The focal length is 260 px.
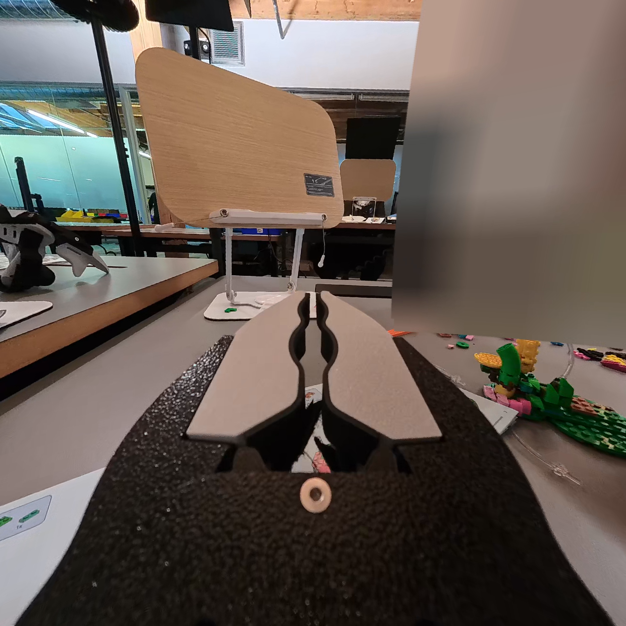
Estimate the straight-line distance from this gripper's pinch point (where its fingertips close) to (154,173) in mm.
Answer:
345

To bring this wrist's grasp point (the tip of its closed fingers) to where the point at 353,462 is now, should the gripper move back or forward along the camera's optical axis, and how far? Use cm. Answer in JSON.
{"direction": "forward", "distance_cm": 3.3}

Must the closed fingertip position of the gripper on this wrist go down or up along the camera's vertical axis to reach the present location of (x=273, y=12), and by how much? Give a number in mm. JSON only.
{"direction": "up", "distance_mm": 3441}

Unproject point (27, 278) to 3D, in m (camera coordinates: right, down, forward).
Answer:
(-0.414, -0.050, 0.382)

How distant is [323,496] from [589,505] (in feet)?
0.73

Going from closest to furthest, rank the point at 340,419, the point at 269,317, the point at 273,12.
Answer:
1. the point at 340,419
2. the point at 269,317
3. the point at 273,12

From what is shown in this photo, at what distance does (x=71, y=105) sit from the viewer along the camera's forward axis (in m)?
3.45

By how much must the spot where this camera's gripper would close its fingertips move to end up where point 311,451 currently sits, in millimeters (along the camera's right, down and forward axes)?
(-1, 107, 42)

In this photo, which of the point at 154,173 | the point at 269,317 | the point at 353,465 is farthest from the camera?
the point at 154,173

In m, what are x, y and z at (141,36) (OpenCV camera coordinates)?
(-1.399, -2.253, 2.137)

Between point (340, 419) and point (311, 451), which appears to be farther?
point (311, 451)

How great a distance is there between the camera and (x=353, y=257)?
1.87m

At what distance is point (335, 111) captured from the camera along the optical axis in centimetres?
356.2

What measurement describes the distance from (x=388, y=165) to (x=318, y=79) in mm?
2639

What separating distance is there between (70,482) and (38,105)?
5.48 metres

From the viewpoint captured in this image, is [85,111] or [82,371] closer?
[82,371]

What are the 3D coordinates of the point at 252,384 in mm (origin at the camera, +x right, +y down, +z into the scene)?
(-18, 21, 77)

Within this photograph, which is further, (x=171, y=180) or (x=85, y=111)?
(x=85, y=111)

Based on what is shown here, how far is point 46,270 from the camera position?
15.84 inches

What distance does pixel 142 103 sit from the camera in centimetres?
34.2

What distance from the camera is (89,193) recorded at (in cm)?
378.9

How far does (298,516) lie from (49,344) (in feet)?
1.17

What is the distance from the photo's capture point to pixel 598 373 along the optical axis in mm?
316

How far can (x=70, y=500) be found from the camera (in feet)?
0.51

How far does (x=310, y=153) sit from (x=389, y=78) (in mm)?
3899

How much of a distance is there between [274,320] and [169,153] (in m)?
0.38

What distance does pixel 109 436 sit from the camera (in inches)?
7.93
